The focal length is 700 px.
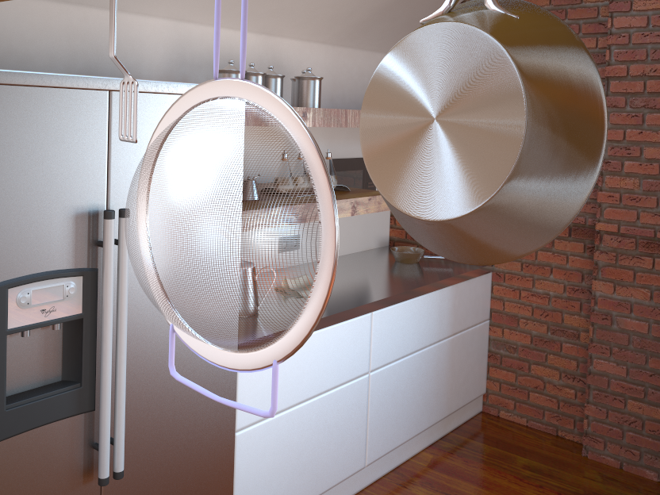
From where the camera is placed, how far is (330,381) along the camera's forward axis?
2.99 metres

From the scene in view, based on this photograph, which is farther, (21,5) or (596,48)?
(596,48)

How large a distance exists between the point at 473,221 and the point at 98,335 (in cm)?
181

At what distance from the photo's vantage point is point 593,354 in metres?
3.63

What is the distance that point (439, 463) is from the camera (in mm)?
3598

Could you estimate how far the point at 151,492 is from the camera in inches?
91.4

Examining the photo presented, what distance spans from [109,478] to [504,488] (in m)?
1.98

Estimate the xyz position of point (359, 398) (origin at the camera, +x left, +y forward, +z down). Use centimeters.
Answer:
(-13, 318, 65)

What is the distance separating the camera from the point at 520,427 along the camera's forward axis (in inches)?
159

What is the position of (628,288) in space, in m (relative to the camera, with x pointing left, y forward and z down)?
(-1.45, 3.46, 0.19)

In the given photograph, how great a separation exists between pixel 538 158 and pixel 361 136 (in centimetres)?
13

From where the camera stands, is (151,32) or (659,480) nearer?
(151,32)

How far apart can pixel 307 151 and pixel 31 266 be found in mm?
1504

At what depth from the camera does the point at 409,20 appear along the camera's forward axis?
152 inches

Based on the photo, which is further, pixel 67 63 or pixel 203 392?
pixel 67 63

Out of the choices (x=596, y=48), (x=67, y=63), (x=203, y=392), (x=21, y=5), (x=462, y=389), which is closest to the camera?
(x=203, y=392)

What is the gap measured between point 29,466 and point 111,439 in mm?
244

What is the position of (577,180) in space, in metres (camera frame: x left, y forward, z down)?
(-0.16, 0.44, -0.04)

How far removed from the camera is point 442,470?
11.6 feet

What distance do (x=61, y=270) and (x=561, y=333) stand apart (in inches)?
110

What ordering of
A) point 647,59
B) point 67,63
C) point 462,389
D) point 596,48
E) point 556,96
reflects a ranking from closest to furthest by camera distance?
point 556,96 < point 67,63 < point 647,59 < point 596,48 < point 462,389

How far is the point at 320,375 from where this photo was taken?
9.63ft

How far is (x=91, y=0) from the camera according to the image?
258 cm
